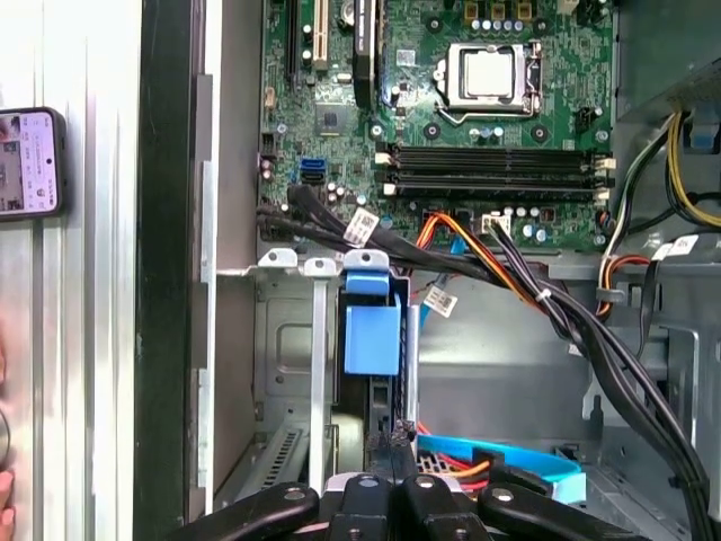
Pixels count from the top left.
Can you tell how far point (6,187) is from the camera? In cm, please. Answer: 32.2 cm
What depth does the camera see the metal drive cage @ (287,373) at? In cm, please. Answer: 32.8 cm
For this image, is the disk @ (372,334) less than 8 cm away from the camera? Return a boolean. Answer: false
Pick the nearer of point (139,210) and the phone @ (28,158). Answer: point (139,210)
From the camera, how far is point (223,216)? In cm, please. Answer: 23.9 cm
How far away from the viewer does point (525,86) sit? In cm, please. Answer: 30.7 cm
